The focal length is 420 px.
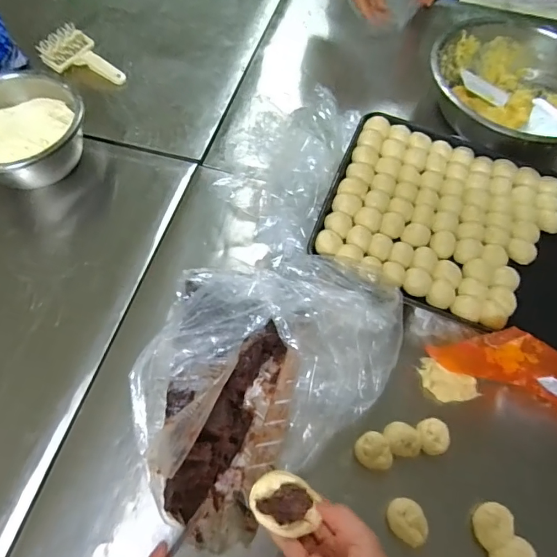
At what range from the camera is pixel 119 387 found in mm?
657

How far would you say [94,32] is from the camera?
111.5cm

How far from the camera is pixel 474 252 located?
0.758m

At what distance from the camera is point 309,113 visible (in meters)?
0.824

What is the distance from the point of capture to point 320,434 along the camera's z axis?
61.0cm

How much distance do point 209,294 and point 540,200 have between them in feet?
2.168

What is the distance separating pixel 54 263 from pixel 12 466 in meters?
0.356

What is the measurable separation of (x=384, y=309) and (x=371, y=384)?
4.65 inches

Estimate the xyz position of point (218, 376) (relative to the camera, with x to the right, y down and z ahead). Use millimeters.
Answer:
(-88, 143, 605)

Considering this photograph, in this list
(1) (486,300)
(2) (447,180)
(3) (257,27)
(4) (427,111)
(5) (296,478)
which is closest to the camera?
(5) (296,478)

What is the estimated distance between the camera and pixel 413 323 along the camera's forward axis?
72.3 cm

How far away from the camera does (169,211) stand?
33.62 inches

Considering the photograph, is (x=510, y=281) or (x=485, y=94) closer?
(x=510, y=281)

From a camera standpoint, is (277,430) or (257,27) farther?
(257,27)

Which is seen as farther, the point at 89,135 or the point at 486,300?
the point at 89,135

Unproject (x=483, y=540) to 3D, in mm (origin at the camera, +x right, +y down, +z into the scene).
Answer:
(286, 366, 565)

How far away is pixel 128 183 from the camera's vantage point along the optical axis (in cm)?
90.7

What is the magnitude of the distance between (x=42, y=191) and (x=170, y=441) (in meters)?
0.636

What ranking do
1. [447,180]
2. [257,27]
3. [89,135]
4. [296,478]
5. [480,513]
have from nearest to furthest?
[296,478], [480,513], [447,180], [89,135], [257,27]

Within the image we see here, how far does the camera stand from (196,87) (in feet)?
3.388

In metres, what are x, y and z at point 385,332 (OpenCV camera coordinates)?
(0.169, 0.087, 0.662)

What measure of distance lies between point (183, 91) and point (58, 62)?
0.985ft

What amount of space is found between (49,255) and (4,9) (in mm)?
1363
